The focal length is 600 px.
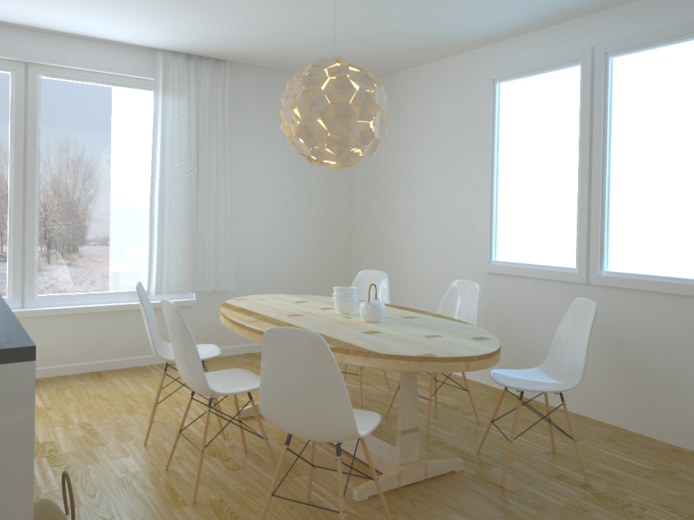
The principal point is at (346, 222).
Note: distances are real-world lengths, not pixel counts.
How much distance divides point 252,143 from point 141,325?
6.30ft

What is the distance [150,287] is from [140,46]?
2.04 m

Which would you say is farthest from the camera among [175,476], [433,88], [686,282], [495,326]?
[433,88]

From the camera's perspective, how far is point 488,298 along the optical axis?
476 centimetres

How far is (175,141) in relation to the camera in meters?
5.18

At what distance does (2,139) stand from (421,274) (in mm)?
3596

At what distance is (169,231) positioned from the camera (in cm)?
514

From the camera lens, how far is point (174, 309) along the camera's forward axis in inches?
109

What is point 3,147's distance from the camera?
4608 millimetres

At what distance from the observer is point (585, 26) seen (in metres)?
4.07

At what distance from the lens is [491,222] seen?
470 centimetres

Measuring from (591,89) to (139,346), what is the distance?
13.4 ft

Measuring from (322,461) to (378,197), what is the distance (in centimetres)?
319

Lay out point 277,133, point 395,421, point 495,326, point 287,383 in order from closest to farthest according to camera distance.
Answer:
point 287,383 < point 395,421 < point 495,326 < point 277,133

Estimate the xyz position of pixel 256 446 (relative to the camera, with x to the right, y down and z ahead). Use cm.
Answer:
(-51, 127, 339)

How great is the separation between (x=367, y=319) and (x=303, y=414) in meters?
1.12

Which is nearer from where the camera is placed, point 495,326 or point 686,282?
point 686,282

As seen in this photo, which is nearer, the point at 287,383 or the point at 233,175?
the point at 287,383

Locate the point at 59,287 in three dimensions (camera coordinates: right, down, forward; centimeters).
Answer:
(-232, 53, 485)

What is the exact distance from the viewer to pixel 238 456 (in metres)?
3.25

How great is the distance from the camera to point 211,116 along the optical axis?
17.6ft

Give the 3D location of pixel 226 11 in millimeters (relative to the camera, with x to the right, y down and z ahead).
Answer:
(-823, -1444, 4102)

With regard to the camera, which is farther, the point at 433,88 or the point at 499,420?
the point at 433,88
